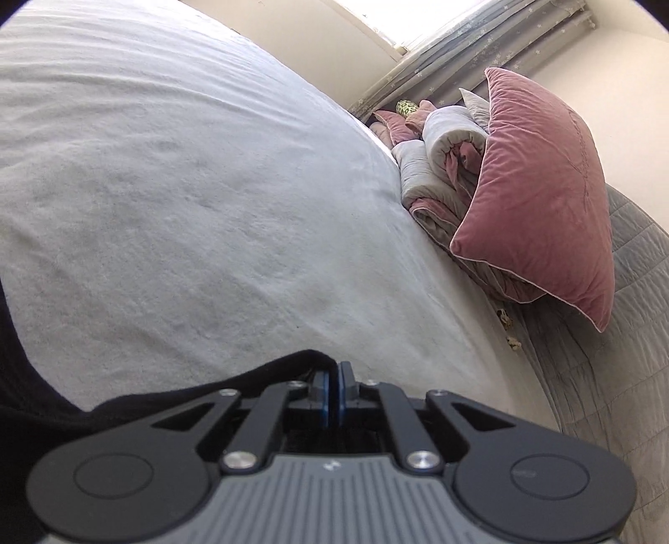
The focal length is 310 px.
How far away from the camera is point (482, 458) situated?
0.059 m

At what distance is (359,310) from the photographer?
26.6 cm

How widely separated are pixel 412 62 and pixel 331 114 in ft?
4.362

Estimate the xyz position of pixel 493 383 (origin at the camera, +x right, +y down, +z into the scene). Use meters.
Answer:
(0.234, 0.128, 0.398)

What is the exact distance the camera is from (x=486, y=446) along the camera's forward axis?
6.3 centimetres

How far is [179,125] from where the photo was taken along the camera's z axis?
233mm

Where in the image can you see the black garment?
[42, 397]

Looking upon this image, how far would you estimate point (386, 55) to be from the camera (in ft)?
5.320

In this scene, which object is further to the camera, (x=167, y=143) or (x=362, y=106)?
(x=362, y=106)

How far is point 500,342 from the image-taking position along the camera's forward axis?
1.882 feet

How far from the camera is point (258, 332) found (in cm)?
17.5

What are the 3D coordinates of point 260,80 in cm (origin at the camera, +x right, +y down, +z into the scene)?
(-14.3, -42.7, 50.7)

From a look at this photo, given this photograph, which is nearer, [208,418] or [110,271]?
[208,418]

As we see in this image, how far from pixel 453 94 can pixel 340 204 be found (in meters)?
1.973

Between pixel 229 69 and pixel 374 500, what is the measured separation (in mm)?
615

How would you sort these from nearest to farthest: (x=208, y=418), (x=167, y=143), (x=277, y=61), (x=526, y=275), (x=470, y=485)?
(x=470, y=485), (x=208, y=418), (x=167, y=143), (x=526, y=275), (x=277, y=61)

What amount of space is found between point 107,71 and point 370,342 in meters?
0.376

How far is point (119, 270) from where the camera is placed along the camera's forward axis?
0.129 m
